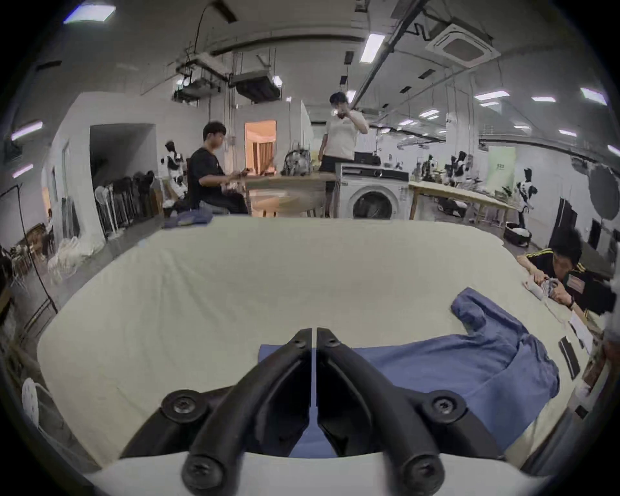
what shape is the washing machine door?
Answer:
Round
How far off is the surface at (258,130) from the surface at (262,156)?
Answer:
0.969 metres
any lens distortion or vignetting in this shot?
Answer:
Yes, strong fisheye distortion with black corners
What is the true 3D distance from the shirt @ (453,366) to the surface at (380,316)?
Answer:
0.198 metres
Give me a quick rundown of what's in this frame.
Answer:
A black two-finger gripper is over a big table covered in pale cloth, with a crumpled blue garment lying near it. Behind the table there's a washing machine, one person sitting and another standing, and a third person is leaning over at the right edge. It looks like a large indoor workspace with exposed ducts and ceiling lights.
